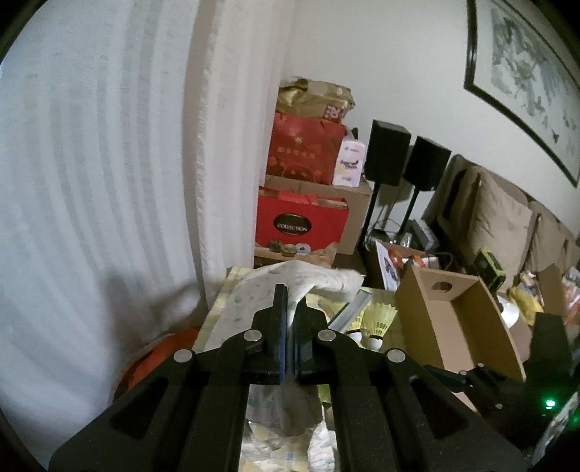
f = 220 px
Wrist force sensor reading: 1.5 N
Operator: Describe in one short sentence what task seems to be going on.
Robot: The gripper seems to be picking up or moving a pale, sheet-like item in a cluttered room.
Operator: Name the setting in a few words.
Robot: A cluttered indoor room
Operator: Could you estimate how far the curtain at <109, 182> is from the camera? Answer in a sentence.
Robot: The curtain at <109, 182> has a depth from the camera of 23.9 centimeters.
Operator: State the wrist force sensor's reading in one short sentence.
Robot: The wrist force sensor reads 1.5 N.
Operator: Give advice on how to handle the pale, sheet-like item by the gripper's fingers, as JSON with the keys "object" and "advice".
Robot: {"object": "pale sheet-like item", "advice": "Grip it gently and move slowly so that it doesn't tear or snag on nearby things."}
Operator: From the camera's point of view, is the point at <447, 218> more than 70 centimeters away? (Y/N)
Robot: Y
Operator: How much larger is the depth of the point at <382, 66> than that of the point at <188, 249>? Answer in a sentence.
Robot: The point at <382, 66> is farther from the camera than the point at <188, 249> by 35.3 centimeters.
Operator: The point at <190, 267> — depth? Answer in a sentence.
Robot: The point at <190, 267> appears at a camera distance of 42.2 centimeters.
